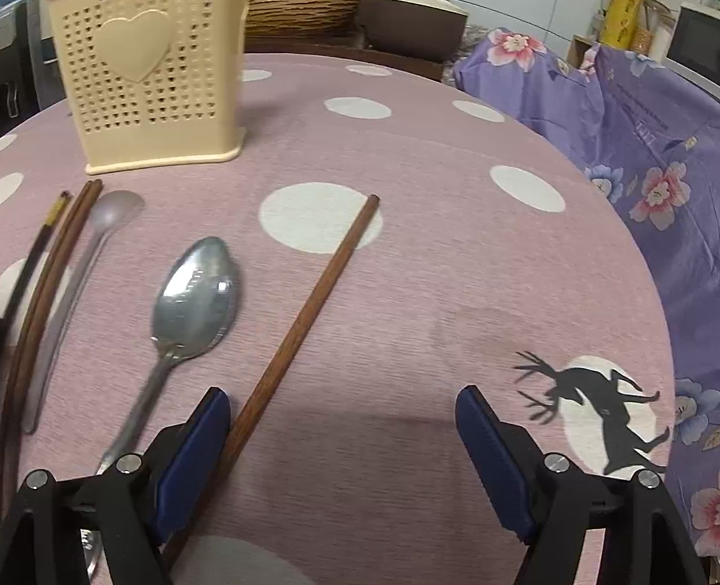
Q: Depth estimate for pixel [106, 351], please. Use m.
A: Roughly 0.124 m.
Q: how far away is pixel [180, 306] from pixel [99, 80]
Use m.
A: Roughly 0.186 m.
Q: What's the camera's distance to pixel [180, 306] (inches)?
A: Maybe 5.0 in.
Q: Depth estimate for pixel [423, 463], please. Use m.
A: Roughly 0.116 m from the viewpoint.
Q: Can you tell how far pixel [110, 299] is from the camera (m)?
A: About 0.142 m.
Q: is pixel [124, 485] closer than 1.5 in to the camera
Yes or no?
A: No
